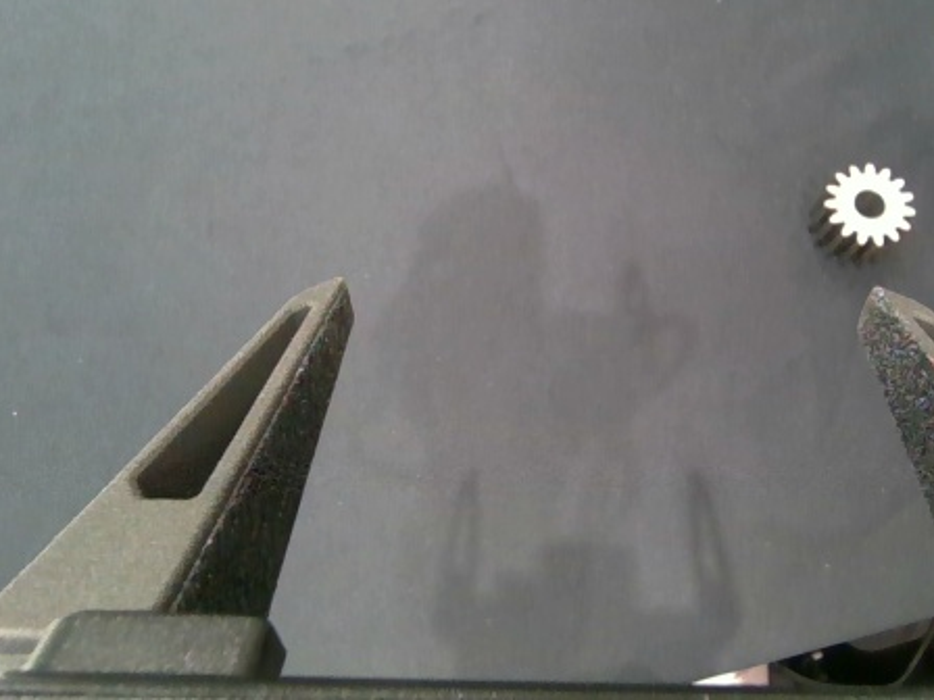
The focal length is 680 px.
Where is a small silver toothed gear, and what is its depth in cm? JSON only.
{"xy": [857, 219], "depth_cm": 31.6}
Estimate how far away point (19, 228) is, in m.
0.35
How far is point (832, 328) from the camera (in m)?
0.33
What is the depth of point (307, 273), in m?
0.34
